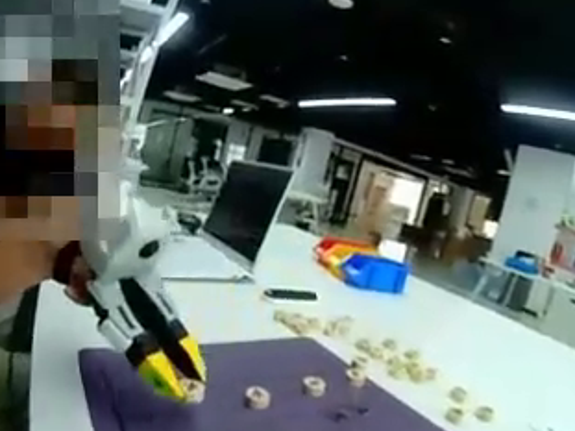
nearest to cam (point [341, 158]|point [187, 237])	point [187, 237]
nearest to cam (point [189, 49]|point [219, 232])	point [219, 232]
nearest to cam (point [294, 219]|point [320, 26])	point [320, 26]
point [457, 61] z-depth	3.35 m
